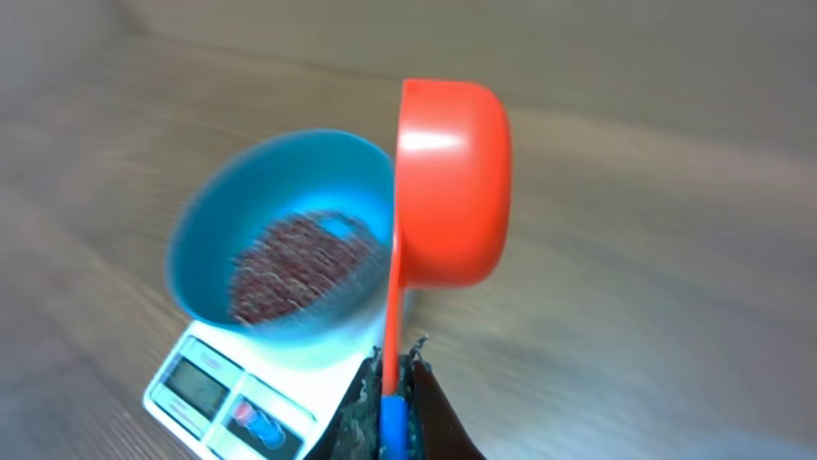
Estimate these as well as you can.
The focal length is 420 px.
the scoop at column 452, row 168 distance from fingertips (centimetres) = 5
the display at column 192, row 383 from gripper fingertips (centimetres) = 29
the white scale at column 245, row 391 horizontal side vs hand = left
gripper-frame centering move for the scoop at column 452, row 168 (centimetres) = 1 to the right, 4 up
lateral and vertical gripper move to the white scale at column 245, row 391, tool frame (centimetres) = 12 to the left, 16 down
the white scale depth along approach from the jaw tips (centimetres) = 15
